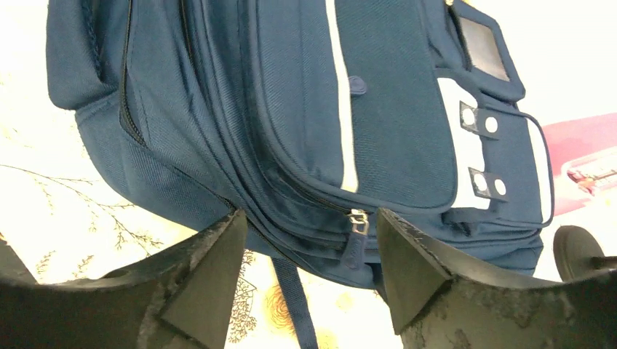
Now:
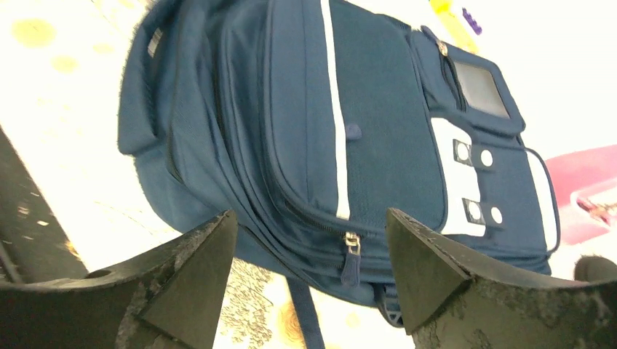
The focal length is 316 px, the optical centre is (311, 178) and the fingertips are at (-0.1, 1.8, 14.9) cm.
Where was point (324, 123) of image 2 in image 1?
[324, 74]
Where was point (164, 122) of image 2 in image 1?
[114, 65]
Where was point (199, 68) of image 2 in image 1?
out of view
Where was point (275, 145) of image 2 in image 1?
[266, 98]
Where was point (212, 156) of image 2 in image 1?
[184, 108]
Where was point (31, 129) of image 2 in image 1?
out of view
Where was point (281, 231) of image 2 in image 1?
[273, 207]
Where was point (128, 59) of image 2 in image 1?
out of view
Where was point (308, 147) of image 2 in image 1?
[305, 103]
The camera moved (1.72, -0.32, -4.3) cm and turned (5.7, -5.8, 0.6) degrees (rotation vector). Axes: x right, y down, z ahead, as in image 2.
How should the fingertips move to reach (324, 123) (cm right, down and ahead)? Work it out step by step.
Match in image 1: (324, 74)
Lens distortion: small
Corrected for the turn = (324, 74) rotated by (-5.7, 5.8, -0.6) degrees = (355, 107)
Parallax in x = 355 - 324 = 31 px
Pixels from centre = 355 - 311 = 44 px
Depth = (focal length * move right - pixels from centre * move ahead) / parallax = (316 * 1.72 - 44 * (-4.3)) / 31 = (543.52 - (-189.2)) / 31 = 732.72 / 31 = 23.6 cm
Right of the camera = (x - centre x) * depth / focal length = (324 - 311) * 23.6 / 316 = 1.0 cm
Down from the camera = (y - centre y) * depth / focal length = (123 - 178) * 23.6 / 316 = -4.1 cm
From the fingertips = (right, down, depth) - fingertips = (1.0, -4.1, 23.6) - (-0.1, 1.8, 14.9) = (1.1, -5.9, 8.7) cm
If I closed now, would that point be between the fingertips? no
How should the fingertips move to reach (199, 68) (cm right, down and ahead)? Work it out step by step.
Match in image 1: out of view, so can't triangulate
Depth by eye ~ 22.0 cm
Right of the camera = (x - centre x) * depth / focal length = (199 - 311) * 22.0 / 316 = -7.8 cm
Down from the camera = (y - centre y) * depth / focal length = (68 - 178) * 22.0 / 316 = -7.7 cm
From the fingertips = (right, down, depth) - fingertips = (-7.8, -7.7, 22.0) - (-0.1, 1.8, 14.9) = (-7.7, -9.5, 7.1) cm
If I closed now, would that point be between the fingertips? no
